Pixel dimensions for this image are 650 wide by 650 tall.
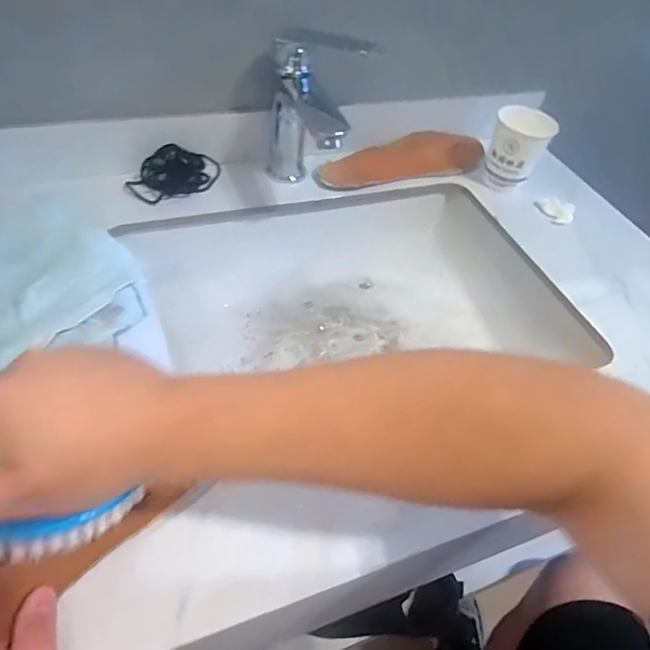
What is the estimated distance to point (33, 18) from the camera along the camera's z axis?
48.3 centimetres

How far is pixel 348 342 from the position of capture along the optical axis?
559 mm

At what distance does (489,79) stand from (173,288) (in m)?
0.68

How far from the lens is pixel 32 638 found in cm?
26.3

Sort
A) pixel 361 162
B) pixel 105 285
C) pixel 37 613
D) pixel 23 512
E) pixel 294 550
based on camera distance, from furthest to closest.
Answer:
pixel 361 162 → pixel 105 285 → pixel 294 550 → pixel 37 613 → pixel 23 512

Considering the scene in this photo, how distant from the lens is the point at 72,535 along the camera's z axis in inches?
10.99

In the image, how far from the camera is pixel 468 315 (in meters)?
0.59

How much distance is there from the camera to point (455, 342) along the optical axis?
22.32 inches

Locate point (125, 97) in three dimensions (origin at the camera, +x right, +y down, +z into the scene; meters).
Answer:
(-0.224, -0.256, 0.549)

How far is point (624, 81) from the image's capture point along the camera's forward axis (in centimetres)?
66.6

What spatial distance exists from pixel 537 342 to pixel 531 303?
0.149 ft

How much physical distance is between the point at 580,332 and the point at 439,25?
656mm

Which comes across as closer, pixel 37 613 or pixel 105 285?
pixel 37 613

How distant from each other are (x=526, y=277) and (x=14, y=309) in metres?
0.51

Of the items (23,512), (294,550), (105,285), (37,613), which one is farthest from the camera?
(105,285)

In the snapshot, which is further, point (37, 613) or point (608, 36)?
point (608, 36)

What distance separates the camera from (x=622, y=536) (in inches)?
8.35

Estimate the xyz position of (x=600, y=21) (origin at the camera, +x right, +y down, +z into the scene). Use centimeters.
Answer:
(36.2, -39.9, 64.1)

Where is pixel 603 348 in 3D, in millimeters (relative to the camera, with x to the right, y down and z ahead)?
(278, 24, 487)

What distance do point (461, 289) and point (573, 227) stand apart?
0.488 feet

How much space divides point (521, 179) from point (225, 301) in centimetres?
40.2

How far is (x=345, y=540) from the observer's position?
1.088 feet

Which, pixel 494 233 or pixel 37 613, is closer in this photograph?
pixel 37 613
